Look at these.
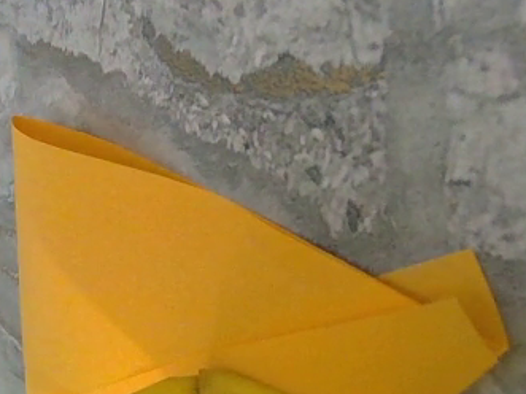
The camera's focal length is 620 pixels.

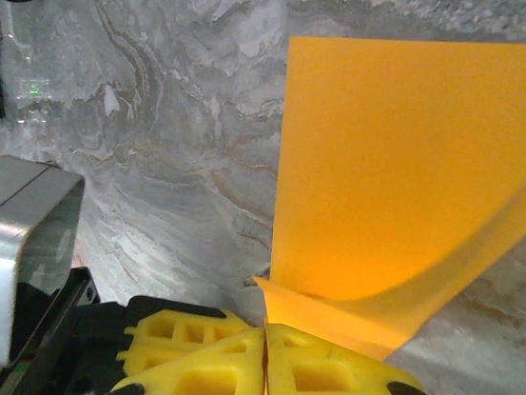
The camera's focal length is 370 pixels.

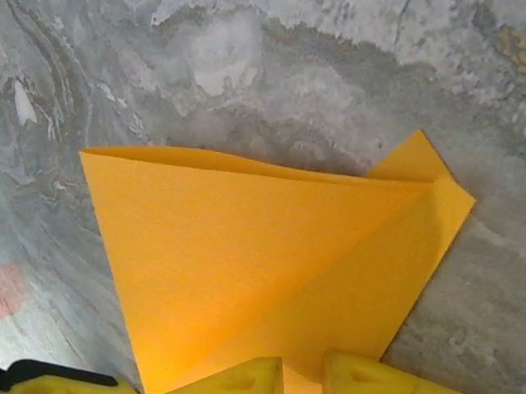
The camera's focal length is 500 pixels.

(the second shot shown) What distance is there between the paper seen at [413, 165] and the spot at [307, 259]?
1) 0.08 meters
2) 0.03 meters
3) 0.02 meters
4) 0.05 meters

4

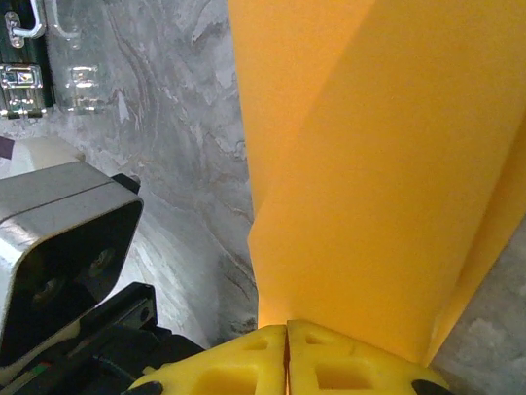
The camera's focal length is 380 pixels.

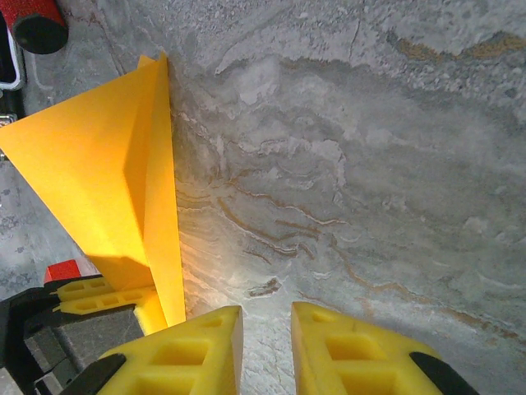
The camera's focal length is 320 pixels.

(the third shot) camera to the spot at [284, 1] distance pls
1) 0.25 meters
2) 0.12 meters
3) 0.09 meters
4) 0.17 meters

3

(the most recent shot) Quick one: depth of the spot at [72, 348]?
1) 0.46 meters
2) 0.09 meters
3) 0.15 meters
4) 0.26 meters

3

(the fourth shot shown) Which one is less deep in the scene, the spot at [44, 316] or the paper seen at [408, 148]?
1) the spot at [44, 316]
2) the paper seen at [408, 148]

2

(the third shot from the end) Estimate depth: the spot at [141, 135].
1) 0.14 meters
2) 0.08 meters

1

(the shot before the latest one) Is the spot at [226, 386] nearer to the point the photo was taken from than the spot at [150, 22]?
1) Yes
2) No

1

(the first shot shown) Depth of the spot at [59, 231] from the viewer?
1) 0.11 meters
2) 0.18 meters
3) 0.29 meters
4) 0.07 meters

1

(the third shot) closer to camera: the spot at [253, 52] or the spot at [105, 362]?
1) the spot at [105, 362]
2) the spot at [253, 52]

2

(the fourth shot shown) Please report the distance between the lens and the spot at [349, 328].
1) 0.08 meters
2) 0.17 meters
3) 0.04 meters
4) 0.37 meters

1

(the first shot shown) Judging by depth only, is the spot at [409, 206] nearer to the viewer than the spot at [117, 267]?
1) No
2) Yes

2

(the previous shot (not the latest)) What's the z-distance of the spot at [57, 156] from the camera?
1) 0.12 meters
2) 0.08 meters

1

